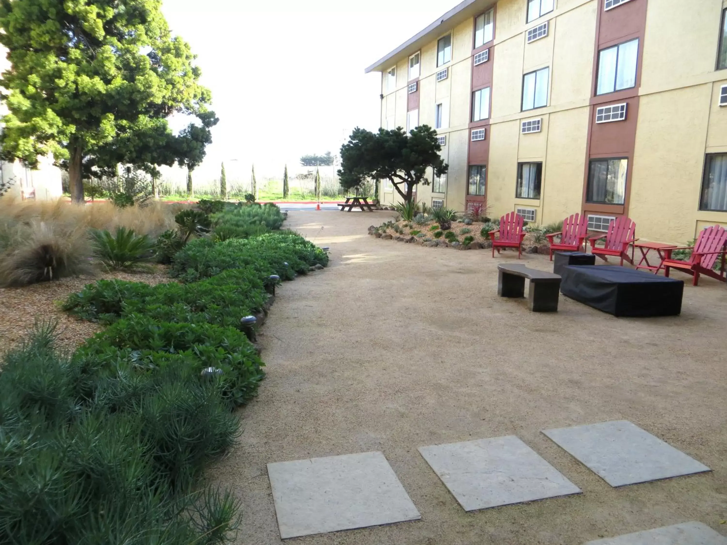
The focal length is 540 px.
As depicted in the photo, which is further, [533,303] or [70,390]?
[533,303]

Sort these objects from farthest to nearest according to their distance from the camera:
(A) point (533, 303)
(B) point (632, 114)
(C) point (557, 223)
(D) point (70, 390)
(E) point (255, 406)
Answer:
1. (C) point (557, 223)
2. (B) point (632, 114)
3. (A) point (533, 303)
4. (E) point (255, 406)
5. (D) point (70, 390)

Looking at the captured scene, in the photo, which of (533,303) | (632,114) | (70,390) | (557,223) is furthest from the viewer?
(557,223)

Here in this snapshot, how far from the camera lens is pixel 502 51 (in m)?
17.8

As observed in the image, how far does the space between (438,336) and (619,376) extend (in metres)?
1.72

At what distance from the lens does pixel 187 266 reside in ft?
24.6

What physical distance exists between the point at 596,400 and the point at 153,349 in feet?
10.4

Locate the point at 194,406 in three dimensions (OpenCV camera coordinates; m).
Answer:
(-0.87, 0.69, 2.78)

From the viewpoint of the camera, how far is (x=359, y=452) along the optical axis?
10.0 ft

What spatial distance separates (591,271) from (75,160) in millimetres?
15319

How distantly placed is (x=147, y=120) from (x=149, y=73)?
133 cm

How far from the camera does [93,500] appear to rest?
187cm

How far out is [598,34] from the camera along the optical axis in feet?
44.0

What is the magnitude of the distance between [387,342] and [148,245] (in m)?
4.33

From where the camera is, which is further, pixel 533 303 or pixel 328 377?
pixel 533 303

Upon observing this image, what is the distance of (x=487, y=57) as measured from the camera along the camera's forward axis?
738 inches

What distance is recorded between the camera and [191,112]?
1861 cm

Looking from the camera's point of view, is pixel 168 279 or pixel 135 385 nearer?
pixel 135 385

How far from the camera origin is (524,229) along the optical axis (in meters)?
13.7

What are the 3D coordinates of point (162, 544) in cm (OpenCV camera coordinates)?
(-60, 82, 162)

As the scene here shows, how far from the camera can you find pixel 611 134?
42.8ft

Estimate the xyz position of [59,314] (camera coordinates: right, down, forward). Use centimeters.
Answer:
(-274, 38, 484)

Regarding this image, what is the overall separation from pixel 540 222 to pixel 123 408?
48.0 feet
